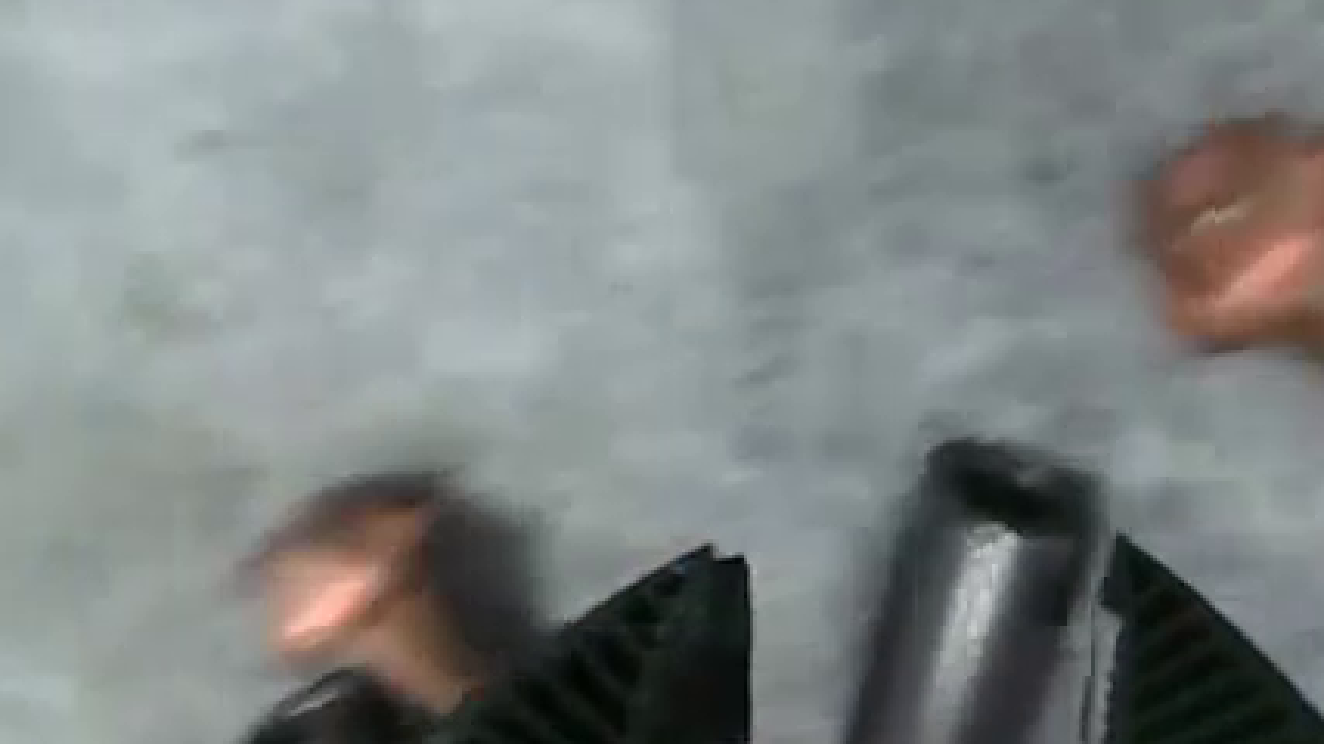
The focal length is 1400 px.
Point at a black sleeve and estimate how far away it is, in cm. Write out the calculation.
Location: (968, 630)
Edges: (878, 601), (1055, 667)
Size in pixels = √((1055 - 878)² + (667 - 601)²) = 189 px
True size ≈ 1.7 cm
Depth = focal length × true size / size in pixels = 1400 × 1.7 / 189 = 12.6 cm
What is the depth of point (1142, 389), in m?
0.123
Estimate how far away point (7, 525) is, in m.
0.134
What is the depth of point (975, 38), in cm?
11.0
